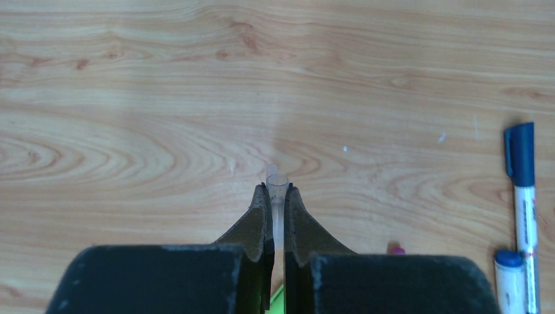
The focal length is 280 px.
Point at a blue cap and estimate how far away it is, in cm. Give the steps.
Location: (519, 134)
Opposite edges: (518, 125), (519, 186)
Apparent size = √((519 − 518)² + (186 − 125)²) = 61 px
True size ≈ 4.0 cm
Depth = focal length × true size / apparent size = 280 × 4.0 / 61 = 18.4 cm
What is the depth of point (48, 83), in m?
0.194
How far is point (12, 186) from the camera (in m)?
0.208
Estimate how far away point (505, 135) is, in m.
0.182
